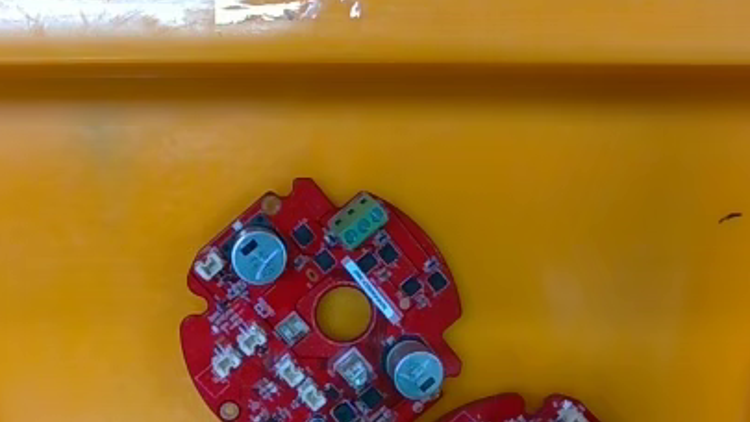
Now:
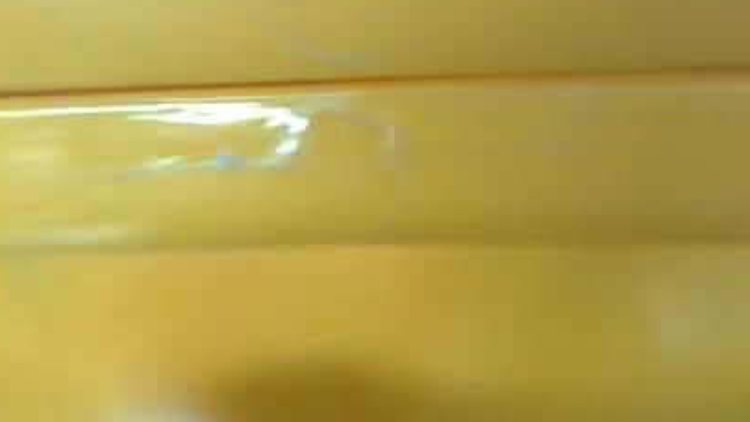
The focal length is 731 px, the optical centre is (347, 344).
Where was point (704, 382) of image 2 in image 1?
[529, 233]
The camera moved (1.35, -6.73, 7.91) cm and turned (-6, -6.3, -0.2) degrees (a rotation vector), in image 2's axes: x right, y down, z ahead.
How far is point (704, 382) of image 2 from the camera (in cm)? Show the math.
Match in image 1: (529, 233)
Lens distortion: small
Corrected for the turn = (529, 233) rotated by (6, 6.3, 0.2) degrees = (623, 148)
Disparity in y = 148 - 382 = -234 px
Pixels from centre = 148 - 344 = -196 px
Depth = (focal length · move down - pixels from centre · move ahead) / disparity = (731 · (-6.73) - (-196) · 7.91) / (-234) = (-4919.63 - (-1550.36)) / (-234) = -3369.27 / (-234) = 14.4 cm
